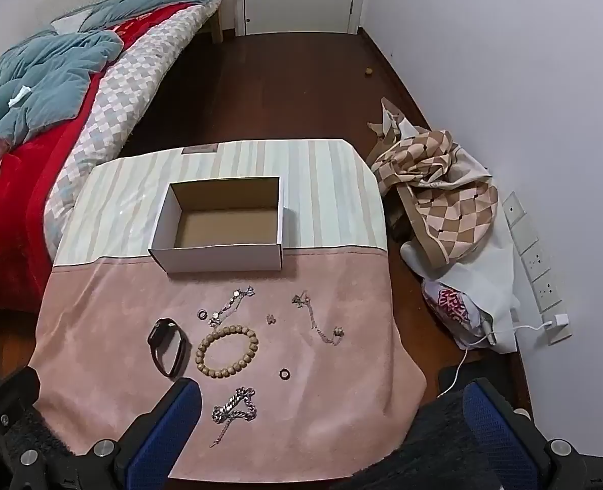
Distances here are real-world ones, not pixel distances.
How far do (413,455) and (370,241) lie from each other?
30.9 cm

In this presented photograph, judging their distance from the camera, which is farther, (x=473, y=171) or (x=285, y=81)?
(x=285, y=81)

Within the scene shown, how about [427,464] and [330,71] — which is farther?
[330,71]

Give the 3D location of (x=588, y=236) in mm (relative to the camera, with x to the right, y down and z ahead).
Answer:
(629, -50, 476)

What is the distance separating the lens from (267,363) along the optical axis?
0.368m

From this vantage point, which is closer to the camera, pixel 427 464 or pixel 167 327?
pixel 427 464

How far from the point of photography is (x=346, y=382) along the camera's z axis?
355 mm

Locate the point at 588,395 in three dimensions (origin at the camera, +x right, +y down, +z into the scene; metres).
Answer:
(0.658, 0.319, 0.421)

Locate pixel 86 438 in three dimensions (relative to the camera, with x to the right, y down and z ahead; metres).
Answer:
(-0.311, 0.247, 0.293)

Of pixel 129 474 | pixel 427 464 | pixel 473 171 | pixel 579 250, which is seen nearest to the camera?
pixel 129 474

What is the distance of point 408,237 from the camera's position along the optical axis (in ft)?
3.090

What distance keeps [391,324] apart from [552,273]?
540 millimetres

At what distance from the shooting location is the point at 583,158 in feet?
1.532

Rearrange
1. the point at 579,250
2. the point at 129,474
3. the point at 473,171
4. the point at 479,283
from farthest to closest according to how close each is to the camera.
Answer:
the point at 473,171 → the point at 479,283 → the point at 579,250 → the point at 129,474

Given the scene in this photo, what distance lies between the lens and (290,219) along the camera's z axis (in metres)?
0.486

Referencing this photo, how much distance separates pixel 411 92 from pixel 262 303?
1421 millimetres

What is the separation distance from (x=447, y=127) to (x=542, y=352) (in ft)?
2.962

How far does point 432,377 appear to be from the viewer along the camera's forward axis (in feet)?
2.463

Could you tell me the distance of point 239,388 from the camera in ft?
1.126

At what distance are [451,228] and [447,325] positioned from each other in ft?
0.882

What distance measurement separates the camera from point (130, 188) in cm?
52.6

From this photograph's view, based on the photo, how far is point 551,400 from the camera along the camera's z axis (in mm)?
544

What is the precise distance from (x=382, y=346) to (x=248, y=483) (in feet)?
0.814
